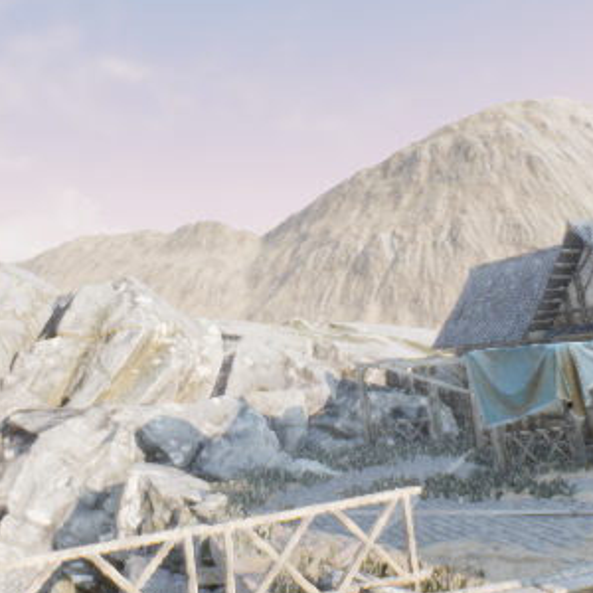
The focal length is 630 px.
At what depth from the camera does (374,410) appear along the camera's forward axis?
88.1ft

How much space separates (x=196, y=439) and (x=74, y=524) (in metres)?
4.40

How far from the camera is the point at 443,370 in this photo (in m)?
29.0

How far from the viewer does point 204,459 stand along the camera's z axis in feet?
66.6

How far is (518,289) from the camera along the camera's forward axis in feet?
75.4

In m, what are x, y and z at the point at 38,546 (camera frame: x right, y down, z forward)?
(-6.93, 6.45, 18.13)

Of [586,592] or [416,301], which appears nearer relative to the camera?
[586,592]

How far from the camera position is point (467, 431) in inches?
961

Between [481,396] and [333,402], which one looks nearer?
[481,396]

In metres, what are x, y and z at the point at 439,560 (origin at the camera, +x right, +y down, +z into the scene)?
(2.20, 3.97, 10.97)

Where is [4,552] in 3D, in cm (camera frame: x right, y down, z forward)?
(-767, 648, 1775)

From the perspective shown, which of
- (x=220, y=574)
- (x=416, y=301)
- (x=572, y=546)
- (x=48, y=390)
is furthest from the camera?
(x=416, y=301)

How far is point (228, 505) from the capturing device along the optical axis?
1506cm

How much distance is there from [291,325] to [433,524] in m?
30.1

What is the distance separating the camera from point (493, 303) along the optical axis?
23743 millimetres

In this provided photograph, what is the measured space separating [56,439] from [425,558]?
13.4 metres

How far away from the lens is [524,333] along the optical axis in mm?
20030

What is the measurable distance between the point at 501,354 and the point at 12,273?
67.5ft

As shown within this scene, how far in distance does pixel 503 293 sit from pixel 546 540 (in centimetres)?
1317

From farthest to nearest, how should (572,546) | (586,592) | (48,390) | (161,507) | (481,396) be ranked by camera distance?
(48,390), (481,396), (161,507), (572,546), (586,592)

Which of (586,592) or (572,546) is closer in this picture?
(586,592)

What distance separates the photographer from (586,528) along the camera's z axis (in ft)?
40.1

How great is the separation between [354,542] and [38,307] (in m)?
20.0
